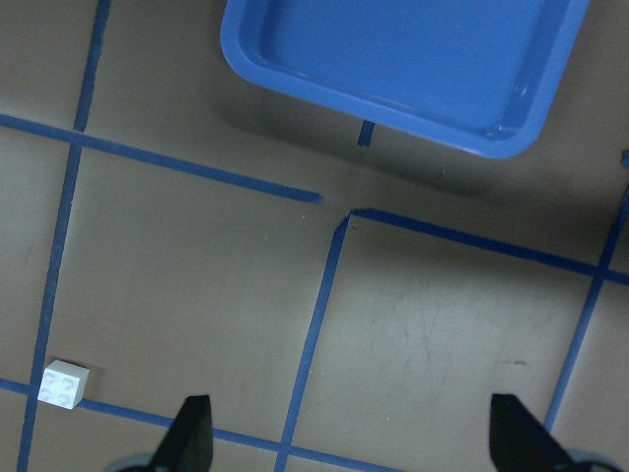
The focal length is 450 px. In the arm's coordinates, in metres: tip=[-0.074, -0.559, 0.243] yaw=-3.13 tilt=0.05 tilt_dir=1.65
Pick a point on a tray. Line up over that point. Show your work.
Tray: pixel (462, 74)
Spot straight below the gripper: (330, 259)
Error right in the picture ≈ 0.113 m
Error up in the picture ≈ 0.160 m
Picture right, in the arm's axes = (cos(yaw), sin(yaw)) = (cos(-3.13), sin(-3.13)) = (-1.000, -0.012)
Picture up, in the arm's axes = (-sin(yaw), cos(yaw)) = (0.012, -1.000)
Move = error right * picture right + error up * picture up = 0.113 * (-1.000, -0.012) + 0.160 * (0.012, -1.000) = (-0.111, -0.161) m
Target = tip + move = (-0.074, -0.559) + (-0.111, -0.161) = (-0.185, -0.720) m
Length of the move = sqrt((-0.111)^2 + (-0.161)^2) = 0.196 m
Lined up before moving (within 0.02 m)? 0.196 >= 0.02, so no
